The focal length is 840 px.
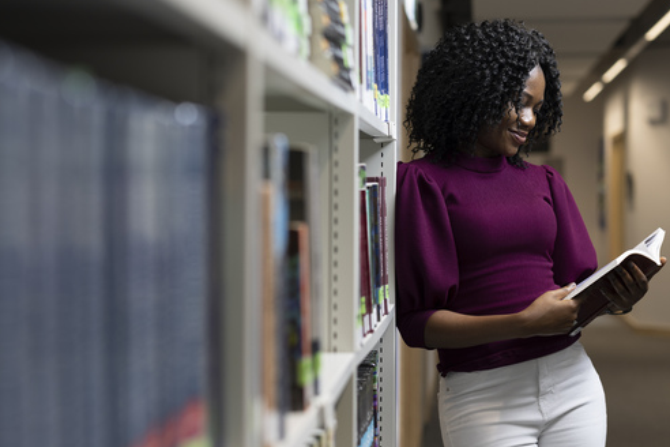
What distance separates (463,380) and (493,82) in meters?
0.60

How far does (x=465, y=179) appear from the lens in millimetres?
1673

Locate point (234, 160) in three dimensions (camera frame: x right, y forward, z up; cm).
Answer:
(-7, 62, 5)

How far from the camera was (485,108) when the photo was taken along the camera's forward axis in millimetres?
1672

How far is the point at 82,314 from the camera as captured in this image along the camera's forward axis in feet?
1.53

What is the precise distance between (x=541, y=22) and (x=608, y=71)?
3.29 m

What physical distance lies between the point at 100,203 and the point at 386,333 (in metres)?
1.34

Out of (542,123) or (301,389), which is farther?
(542,123)

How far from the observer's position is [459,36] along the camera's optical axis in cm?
178

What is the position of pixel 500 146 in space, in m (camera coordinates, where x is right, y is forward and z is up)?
(0.33, 1.68, 0.15)

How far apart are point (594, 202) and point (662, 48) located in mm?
4360

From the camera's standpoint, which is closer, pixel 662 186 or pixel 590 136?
pixel 662 186

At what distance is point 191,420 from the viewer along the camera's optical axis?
0.59m

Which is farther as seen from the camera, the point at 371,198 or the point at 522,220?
the point at 522,220

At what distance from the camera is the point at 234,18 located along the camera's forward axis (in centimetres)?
58

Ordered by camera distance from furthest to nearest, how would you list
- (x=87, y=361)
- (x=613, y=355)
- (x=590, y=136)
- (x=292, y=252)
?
1. (x=590, y=136)
2. (x=613, y=355)
3. (x=292, y=252)
4. (x=87, y=361)

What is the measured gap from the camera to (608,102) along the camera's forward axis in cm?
1131

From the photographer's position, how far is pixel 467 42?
69.0 inches

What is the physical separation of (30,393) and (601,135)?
12721mm

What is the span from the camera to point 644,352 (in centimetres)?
775

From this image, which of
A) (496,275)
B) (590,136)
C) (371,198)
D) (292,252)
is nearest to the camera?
(292,252)

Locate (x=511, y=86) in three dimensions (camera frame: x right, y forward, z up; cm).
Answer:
(36, 169, 28)

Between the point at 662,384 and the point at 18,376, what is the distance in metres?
6.33
